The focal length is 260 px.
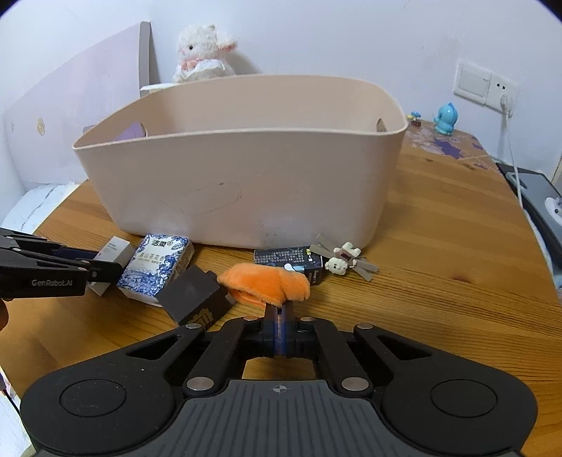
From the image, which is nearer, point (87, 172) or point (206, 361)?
point (206, 361)

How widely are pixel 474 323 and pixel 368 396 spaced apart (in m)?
0.189

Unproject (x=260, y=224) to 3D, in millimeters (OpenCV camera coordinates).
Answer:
(-14, -17, 198)

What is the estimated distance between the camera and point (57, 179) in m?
0.931

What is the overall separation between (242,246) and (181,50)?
21.04 inches

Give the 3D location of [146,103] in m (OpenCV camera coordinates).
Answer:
(-0.178, -0.193, 0.282)

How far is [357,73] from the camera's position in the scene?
0.485 meters

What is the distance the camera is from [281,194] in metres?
0.172

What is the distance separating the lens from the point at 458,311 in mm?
181

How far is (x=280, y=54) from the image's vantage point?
0.501 meters

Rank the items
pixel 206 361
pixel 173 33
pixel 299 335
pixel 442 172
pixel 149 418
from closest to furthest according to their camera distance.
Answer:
pixel 149 418
pixel 206 361
pixel 299 335
pixel 442 172
pixel 173 33

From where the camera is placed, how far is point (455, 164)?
0.352 metres

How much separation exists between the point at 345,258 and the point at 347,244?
0.037 feet

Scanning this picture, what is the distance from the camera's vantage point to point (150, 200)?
0.644ft

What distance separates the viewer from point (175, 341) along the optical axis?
0.268 feet

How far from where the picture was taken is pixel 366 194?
0.548ft

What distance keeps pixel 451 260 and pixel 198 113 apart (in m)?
0.367

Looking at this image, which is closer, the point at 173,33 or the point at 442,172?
the point at 442,172

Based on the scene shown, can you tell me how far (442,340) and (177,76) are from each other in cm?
67.0

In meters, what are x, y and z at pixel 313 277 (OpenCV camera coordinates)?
(0.026, 0.023, 0.201)

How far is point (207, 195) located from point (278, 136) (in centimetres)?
7.2

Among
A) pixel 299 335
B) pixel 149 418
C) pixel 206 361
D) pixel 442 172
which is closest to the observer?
pixel 149 418

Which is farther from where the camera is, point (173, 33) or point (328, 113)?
point (173, 33)
